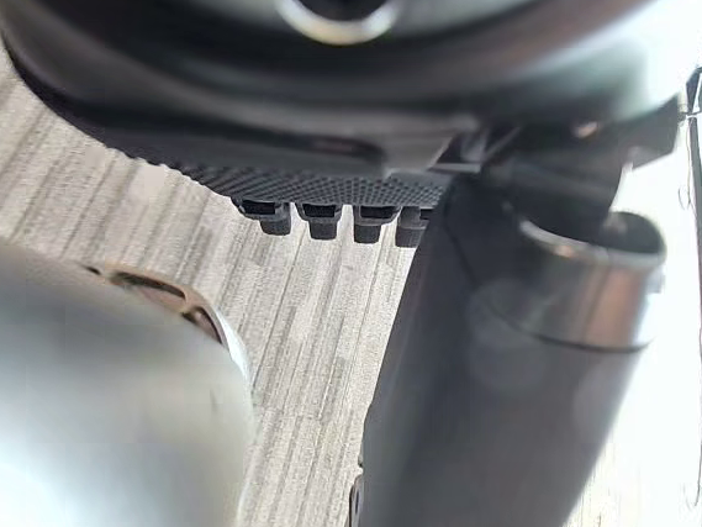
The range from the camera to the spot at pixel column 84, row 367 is 5 inches.
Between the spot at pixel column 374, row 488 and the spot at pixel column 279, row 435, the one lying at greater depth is the spot at pixel column 279, row 435.
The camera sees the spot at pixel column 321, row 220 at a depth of 5 inches.
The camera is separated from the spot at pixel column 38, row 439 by 4 inches.
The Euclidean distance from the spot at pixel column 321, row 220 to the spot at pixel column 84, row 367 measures 4 inches.
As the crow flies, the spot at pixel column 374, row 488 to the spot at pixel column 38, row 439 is 4 inches.
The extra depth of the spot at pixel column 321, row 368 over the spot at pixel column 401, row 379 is 26 inches.
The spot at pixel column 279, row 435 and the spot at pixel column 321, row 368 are 6 inches apart.
